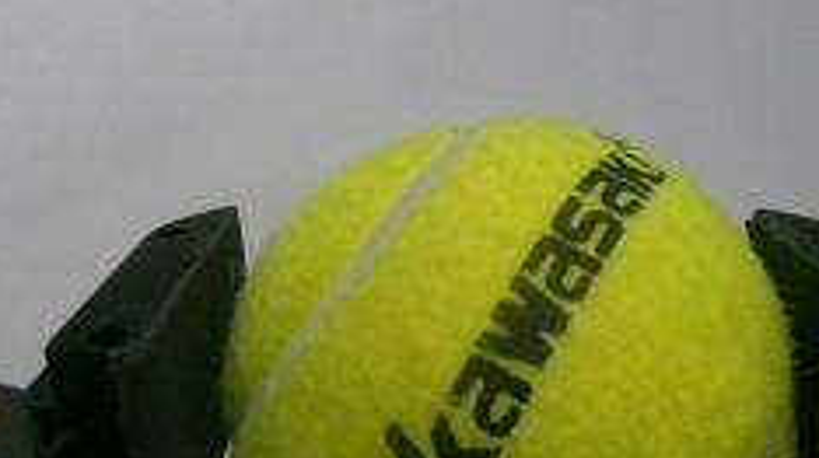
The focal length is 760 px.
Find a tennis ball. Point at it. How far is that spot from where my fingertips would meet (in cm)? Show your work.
Where the fingertips would meet: pixel (477, 296), depth ≈ 10.8 cm
Tennis ball: pixel (509, 400), depth ≈ 7.5 cm
Ahead = object depth − fingertip depth = 7.5 − 10.8 = -3.3 cm
Right of the fingertips ≈ 0.2 cm
Down from the fingertips ≈ 1.2 cm
Total distance = √(ahead² + right² + down²) = √((-3.3)² + 0.2² + 1.2²) = 3.5 cm
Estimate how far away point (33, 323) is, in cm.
15.8
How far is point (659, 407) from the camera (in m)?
0.08
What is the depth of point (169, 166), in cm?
18.7
